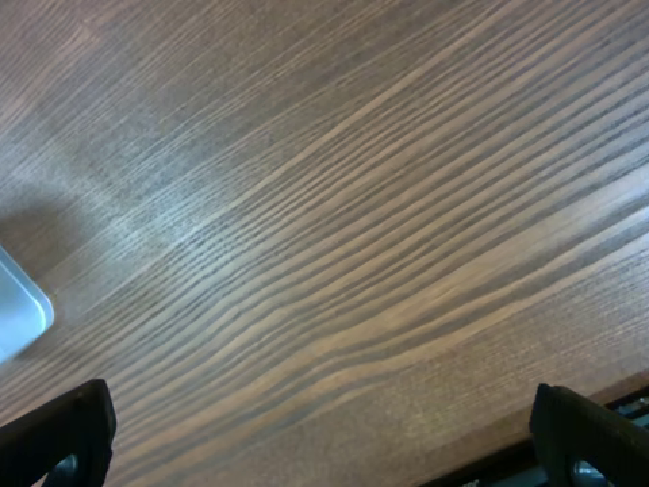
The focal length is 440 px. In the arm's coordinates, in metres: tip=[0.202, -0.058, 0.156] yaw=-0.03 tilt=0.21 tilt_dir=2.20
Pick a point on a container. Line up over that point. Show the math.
Container: pixel (6, 319)
Where the gripper would land: (372, 227)
Offset right in the image ≈ -0.259 m
Offset up in the image ≈ -0.079 m
Image right, in the arm's axes = (cos(yaw), sin(yaw)) = (cos(-0.03), sin(-0.03)) = (1.000, -0.030)
Image up, in the arm's axes = (-sin(yaw), cos(yaw)) = (0.030, 1.000)
Move = offset right · image right + offset up · image up = -0.259 · (1.000, -0.030) + (-0.079) · (0.030, 1.000) = (-0.261, -0.071) m
Goal = tip + move = (0.202, -0.058) + (-0.261, -0.071) = (-0.059, -0.129) m
Length of the move = √((-0.261)² + (-0.071)²) = 0.270 m
Already lined up (within 0.02 m)? 0.270 ≥ 0.02, so no
